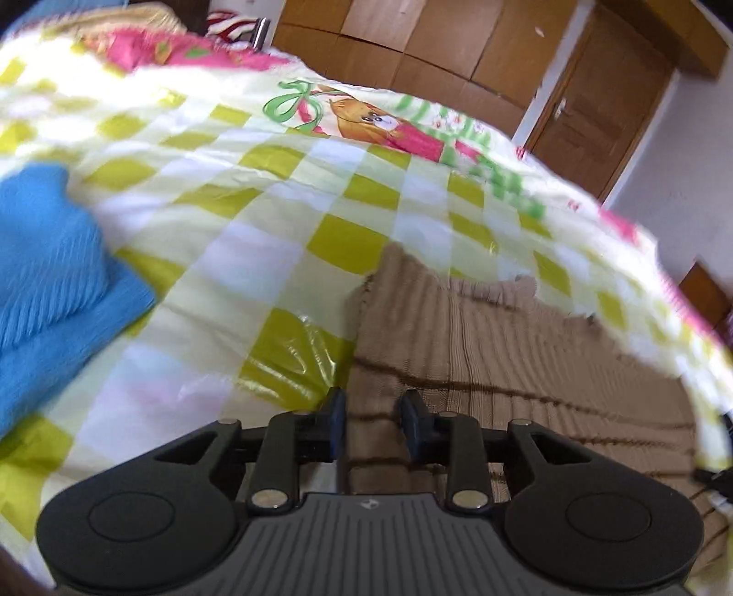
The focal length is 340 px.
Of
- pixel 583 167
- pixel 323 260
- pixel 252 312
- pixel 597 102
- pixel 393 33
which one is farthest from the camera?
pixel 583 167

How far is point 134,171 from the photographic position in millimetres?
230

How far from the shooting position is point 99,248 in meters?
0.132

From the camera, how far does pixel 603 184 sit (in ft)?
7.527

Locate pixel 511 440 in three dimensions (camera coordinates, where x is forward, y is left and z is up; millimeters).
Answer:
(88, -41, -35)

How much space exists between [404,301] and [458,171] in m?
0.329

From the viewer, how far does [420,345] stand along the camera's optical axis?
184mm

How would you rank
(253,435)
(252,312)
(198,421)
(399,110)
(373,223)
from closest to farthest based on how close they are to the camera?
(253,435), (198,421), (252,312), (373,223), (399,110)

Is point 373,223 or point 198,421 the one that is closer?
point 198,421

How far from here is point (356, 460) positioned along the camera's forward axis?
0.429ft

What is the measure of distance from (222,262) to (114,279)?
6.8 centimetres

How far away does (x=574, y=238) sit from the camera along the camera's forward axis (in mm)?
448

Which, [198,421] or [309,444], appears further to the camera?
[198,421]

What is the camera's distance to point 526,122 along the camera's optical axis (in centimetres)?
212.3

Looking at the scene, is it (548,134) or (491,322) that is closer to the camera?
(491,322)

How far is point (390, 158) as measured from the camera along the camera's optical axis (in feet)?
1.286

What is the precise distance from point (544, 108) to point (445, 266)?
267.0 cm

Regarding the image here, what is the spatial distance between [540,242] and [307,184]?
299mm

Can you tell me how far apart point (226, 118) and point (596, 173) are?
2990 millimetres

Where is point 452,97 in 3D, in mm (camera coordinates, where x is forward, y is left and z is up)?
(1718, -502, 1333)

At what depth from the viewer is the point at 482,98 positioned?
5.545 feet

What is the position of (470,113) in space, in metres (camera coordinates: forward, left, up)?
(1.769, -0.623, 1.260)
